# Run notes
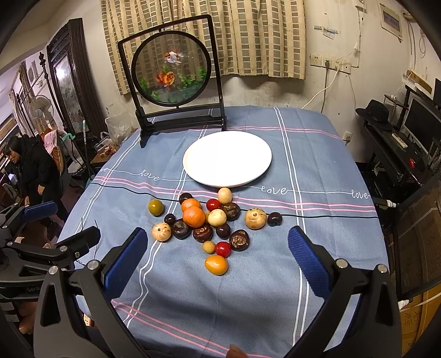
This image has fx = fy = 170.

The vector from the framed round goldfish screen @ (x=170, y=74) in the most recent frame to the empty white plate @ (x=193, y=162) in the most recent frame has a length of 339 mm.
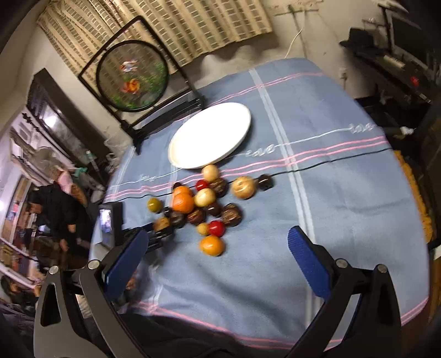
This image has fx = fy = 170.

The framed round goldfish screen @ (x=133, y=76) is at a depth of 472 mm.
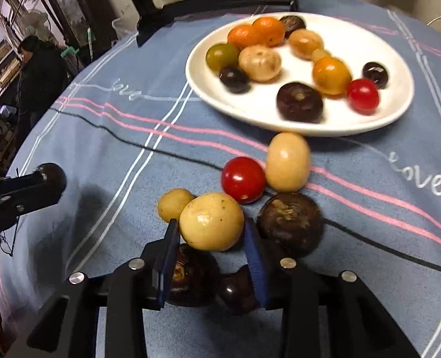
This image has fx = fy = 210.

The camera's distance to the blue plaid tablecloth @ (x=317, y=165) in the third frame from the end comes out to 432 mm.
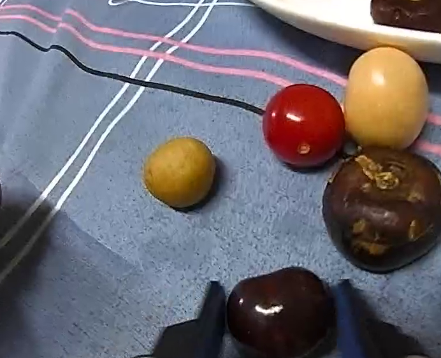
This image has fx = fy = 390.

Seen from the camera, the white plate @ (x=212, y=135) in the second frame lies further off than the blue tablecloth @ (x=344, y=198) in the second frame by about 259 mm.
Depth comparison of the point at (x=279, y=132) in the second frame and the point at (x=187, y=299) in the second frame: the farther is the point at (x=279, y=132) in the second frame.
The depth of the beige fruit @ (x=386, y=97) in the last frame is 122 mm.
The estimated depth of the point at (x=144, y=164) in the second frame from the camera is 581 mm.
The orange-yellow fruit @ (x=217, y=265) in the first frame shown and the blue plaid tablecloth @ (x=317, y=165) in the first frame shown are 383 mm apart.
